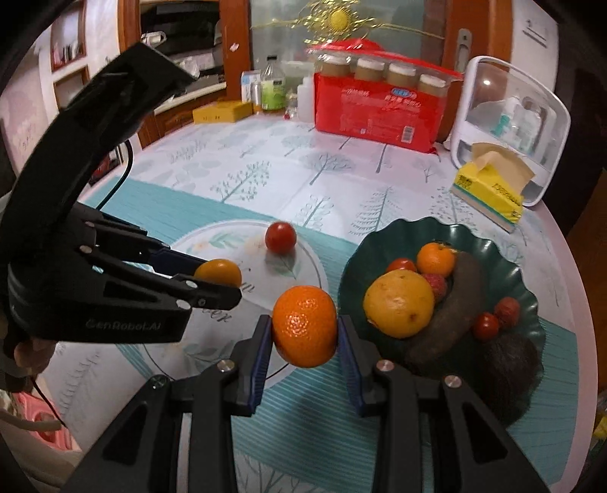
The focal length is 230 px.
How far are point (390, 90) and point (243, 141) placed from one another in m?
0.33

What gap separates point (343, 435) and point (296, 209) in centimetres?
24.9

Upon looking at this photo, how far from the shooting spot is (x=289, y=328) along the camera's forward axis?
0.11m

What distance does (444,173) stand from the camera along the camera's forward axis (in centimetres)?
37.6

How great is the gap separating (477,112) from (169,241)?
0.59 m

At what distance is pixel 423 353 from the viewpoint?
140 mm

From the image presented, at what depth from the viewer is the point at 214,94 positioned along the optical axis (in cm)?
133.6

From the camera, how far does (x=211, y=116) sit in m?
0.56

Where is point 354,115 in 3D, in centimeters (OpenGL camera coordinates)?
(10.7, 30.9, -41.5)

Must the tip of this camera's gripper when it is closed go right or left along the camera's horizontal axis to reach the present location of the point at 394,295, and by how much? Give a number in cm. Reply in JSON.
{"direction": "right", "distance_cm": 6.1}

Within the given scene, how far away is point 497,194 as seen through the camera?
26.0 cm

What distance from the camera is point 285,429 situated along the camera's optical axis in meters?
0.14

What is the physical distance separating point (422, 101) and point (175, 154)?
0.55 m

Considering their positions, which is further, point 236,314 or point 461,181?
point 461,181

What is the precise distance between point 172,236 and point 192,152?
0.28m

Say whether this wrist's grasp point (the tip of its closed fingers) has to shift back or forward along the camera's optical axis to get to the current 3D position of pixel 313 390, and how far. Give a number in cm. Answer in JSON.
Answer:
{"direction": "forward", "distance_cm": 2.5}

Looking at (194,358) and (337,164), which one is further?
(337,164)

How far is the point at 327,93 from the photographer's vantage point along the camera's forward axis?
0.39 m

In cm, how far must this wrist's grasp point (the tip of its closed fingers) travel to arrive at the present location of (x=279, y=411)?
7.8

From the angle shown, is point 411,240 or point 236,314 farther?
point 411,240

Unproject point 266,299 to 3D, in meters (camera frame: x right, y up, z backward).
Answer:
(-0.034, -0.035, -0.206)

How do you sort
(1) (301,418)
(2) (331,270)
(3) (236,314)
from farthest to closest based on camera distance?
(2) (331,270) > (3) (236,314) > (1) (301,418)

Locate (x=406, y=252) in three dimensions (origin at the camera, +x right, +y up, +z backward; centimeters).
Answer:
(10.7, 0.9, -22.7)

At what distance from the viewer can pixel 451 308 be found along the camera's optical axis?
0.515ft

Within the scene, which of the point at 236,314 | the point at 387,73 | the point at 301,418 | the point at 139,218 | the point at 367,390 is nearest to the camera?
the point at 367,390

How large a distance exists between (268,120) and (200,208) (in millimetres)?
412

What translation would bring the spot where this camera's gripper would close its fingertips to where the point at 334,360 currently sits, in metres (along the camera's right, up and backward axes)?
(0.023, -0.042, -0.041)
